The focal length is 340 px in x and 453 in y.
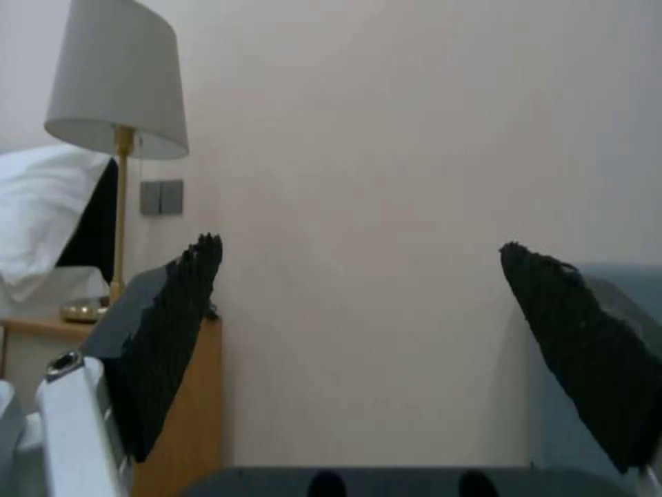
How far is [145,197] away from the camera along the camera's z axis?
1.193 metres

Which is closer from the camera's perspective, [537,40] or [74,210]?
[537,40]

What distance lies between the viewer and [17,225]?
0.952 m

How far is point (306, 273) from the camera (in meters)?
1.014

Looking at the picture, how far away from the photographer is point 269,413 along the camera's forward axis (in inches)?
40.46

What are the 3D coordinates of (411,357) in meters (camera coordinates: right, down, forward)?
(0.219, 0.221, 0.917)

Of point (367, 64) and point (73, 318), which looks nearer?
point (73, 318)

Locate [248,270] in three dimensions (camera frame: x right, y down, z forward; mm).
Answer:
(-263, 51, 1069)

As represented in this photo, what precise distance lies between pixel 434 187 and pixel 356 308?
1.094 feet

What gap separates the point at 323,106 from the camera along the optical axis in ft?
3.350

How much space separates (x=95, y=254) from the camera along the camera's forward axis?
1.155 meters

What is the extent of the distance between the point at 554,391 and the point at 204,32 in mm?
1270

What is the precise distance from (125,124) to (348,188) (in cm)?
57.7

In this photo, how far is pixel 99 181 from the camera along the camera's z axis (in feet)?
3.824

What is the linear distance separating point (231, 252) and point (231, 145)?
268 millimetres

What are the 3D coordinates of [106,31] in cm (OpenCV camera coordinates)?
(-52.8, -38.4, 78.5)

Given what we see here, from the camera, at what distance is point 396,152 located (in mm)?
952

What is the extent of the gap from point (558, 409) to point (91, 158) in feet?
4.761

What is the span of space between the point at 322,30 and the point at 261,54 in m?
0.212

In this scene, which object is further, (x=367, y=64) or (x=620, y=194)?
(x=367, y=64)

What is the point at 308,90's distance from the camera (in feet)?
3.405
